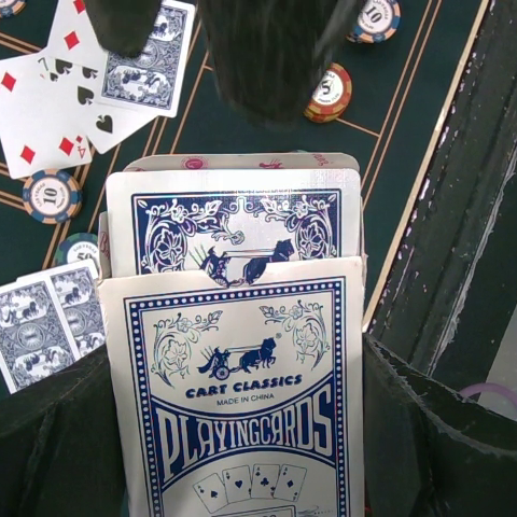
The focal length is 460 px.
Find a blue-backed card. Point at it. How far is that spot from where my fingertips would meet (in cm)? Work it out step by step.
Where the fingertips would meet: pixel (248, 338), depth: about 14.8 cm
Blue-backed card: pixel (217, 221), depth: about 11.1 cm
Forward = object depth - fingertip depth = 11.1 - 14.8 = -3.7 cm
Right of the fingertips: about -0.6 cm
Down from the fingertips: about -3.4 cm
Total distance = sqrt(forward^2 + right^2 + down^2) = sqrt((-3.7)^2 + (-0.6)^2 + (-3.4)^2) = 5.1 cm
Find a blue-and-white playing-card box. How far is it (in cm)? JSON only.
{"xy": [236, 360], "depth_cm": 11.5}
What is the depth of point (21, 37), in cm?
34.4
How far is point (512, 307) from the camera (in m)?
0.388
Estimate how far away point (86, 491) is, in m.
0.093
